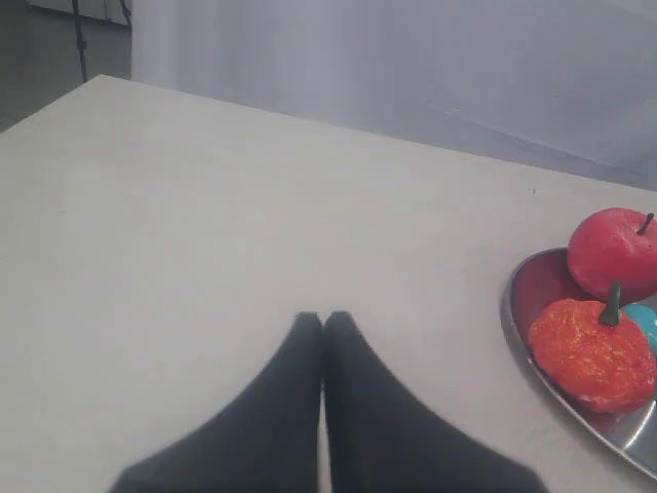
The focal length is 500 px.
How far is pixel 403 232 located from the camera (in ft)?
1.606

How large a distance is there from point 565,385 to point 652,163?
802mm

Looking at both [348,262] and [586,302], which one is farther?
[348,262]

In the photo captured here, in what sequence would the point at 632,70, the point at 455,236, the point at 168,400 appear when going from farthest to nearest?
the point at 632,70, the point at 455,236, the point at 168,400

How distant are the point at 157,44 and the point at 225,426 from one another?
0.952m

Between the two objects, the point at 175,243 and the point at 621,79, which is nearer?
the point at 175,243

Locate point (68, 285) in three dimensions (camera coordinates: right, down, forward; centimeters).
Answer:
(-18.4, 4.4, 36.3)

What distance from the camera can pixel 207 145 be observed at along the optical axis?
570 millimetres

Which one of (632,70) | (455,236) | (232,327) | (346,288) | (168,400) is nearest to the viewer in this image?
(168,400)

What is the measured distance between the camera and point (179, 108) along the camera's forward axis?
2.094 ft

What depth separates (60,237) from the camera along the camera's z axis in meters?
0.403

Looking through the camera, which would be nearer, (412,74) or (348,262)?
(348,262)

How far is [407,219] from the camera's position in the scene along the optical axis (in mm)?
510

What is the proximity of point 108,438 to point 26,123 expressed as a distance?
0.393 metres

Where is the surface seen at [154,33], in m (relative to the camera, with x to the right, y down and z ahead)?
(-0.304, -0.336, 0.899)

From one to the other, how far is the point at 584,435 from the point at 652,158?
808 mm

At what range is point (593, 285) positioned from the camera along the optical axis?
16.42 inches

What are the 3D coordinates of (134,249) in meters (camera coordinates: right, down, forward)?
(-0.153, 0.020, 0.406)

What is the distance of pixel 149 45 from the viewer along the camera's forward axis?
35.72 inches

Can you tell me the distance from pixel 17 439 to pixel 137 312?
0.339 ft

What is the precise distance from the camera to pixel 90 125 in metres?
0.560

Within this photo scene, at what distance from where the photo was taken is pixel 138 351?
32.4 centimetres

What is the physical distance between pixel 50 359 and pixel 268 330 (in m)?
0.135
